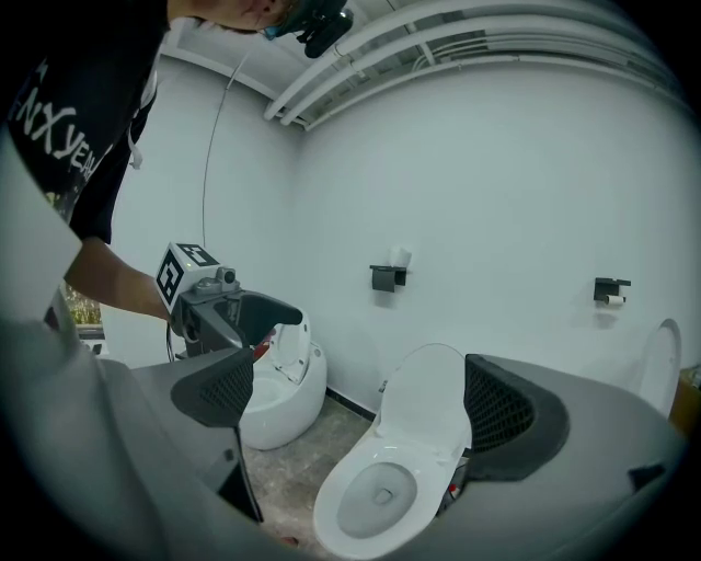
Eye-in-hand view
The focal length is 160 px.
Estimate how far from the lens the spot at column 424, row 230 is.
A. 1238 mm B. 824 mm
B.
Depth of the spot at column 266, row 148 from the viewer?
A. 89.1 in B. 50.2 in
B.
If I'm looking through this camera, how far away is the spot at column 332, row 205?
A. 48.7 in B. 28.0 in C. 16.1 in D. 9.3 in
A.
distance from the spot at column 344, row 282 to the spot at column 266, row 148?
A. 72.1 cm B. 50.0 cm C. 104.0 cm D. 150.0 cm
D.
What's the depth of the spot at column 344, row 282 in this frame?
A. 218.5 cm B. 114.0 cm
B.
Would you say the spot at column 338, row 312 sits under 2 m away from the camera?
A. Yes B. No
A.
